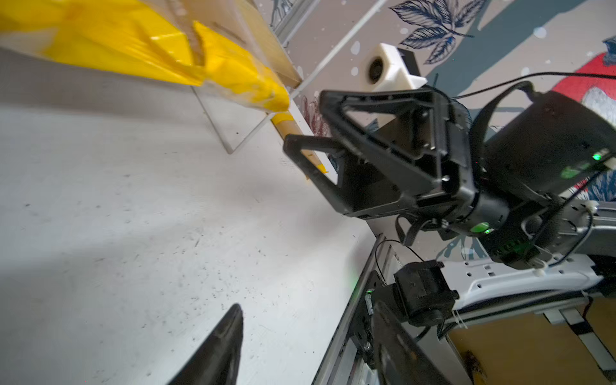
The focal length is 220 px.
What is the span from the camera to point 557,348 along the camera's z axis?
0.573 meters

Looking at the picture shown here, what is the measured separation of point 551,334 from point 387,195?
80.4 cm

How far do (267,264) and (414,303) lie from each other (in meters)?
0.244

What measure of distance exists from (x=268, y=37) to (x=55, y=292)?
305mm

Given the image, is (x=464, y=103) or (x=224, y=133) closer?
(x=224, y=133)

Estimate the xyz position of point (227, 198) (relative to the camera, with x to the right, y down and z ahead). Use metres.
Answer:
(-0.113, 0.014, 0.310)

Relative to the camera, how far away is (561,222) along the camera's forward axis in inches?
7.42

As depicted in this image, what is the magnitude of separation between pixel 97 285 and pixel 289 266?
21.9 cm

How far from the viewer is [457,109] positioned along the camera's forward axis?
0.483ft

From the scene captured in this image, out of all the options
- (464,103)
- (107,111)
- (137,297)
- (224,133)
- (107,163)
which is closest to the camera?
(137,297)

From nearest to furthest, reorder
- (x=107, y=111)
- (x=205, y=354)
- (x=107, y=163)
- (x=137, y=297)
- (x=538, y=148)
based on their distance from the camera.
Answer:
(x=205, y=354) < (x=538, y=148) < (x=137, y=297) < (x=107, y=163) < (x=107, y=111)

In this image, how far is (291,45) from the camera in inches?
30.11

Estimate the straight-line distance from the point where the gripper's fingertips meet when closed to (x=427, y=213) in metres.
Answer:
0.132

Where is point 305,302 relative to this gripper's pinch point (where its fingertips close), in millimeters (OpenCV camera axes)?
(-1, 108, 229)

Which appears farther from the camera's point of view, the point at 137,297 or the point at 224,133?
the point at 224,133

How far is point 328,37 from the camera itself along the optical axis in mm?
698

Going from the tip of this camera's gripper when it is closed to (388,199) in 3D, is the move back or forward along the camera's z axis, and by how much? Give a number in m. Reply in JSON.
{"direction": "forward", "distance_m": 0.065}

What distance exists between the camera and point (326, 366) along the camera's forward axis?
29.4cm

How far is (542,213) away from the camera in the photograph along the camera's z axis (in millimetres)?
192

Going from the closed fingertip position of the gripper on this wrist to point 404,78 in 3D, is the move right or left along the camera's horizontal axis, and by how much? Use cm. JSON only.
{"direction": "right", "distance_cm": 8.6}

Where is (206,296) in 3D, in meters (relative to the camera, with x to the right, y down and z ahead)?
(-0.104, 0.106, 0.225)

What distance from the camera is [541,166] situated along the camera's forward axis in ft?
0.521

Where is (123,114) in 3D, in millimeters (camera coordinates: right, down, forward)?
(-216, -81, 255)

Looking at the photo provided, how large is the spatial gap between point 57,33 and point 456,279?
458 mm

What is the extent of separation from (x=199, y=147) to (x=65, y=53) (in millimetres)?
257

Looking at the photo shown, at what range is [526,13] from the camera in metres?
0.478
